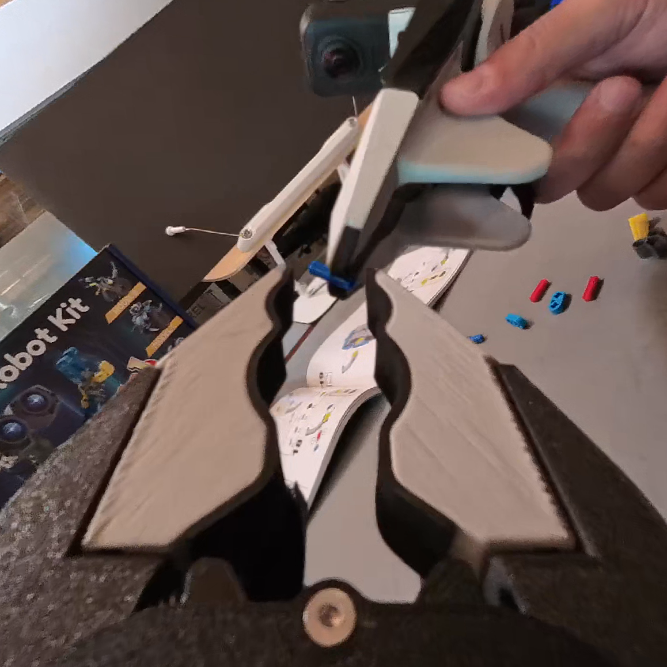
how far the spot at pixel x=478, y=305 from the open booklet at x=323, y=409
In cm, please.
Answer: 13.3 cm
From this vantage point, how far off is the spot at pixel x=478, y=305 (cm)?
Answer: 32.2 cm
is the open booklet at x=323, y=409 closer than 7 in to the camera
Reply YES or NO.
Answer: NO
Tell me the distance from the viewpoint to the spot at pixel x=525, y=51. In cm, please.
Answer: 14.8 cm
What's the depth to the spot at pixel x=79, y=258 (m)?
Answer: 3.918 m
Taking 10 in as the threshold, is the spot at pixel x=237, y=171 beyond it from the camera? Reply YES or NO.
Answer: YES
